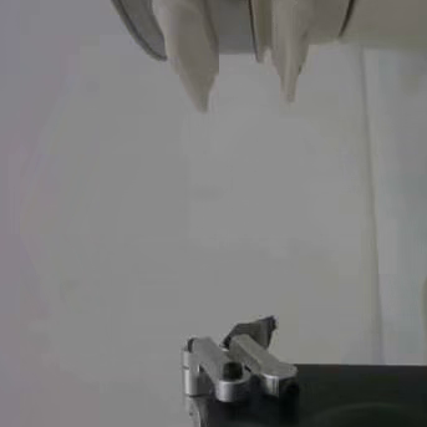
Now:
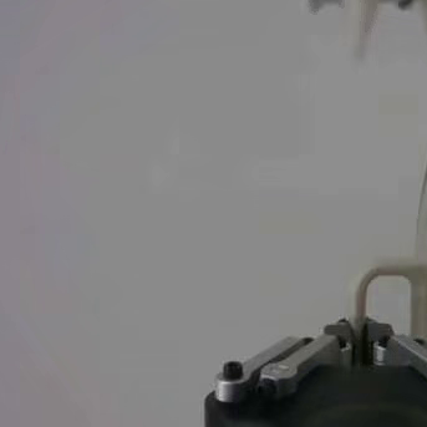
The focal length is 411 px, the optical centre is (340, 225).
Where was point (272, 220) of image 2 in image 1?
[141, 286]
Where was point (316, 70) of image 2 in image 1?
[193, 123]
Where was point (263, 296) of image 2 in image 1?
[129, 374]
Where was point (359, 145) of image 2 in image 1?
[239, 201]
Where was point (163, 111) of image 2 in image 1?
[13, 163]
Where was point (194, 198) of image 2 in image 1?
[48, 262]
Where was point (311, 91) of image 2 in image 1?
[187, 145]
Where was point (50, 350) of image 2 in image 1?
out of view
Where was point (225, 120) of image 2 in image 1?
[89, 174]
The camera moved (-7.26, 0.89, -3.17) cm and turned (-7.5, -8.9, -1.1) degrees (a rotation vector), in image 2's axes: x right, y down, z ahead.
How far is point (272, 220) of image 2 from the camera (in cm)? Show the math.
Match in image 1: (141, 286)
Lens distortion: small
Without the rotation = (141, 286) rotated by (7.5, 8.9, 1.1) degrees = (216, 227)
Shift in x = 216 - 272 = -56 px
Pixels from centre = 216 - 340 = -124 px
Depth = (focal length * move right - pixels from centre * move ahead) / shift = (411 * (-7.26) - (-124) * (-3.17)) / (-56) = (-2983.86 - 393.08) / (-56) = -3376.94 / (-56) = 60.3 cm
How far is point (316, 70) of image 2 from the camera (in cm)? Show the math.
Match in image 1: (193, 123)
Lens distortion: small
Without the rotation = (193, 123) rotated by (7.5, 8.9, 1.1) degrees = (260, 67)
Shift in x = 260 - 316 = -56 px
Pixels from centre = 260 - 340 = -80 px
Depth = (focal length * move right - pixels from centre * move ahead) / shift = (411 * (-7.26) - (-80) * (-3.17)) / (-56) = (-2983.86 - 253.6) / (-56) = -3237.46 / (-56) = 57.8 cm
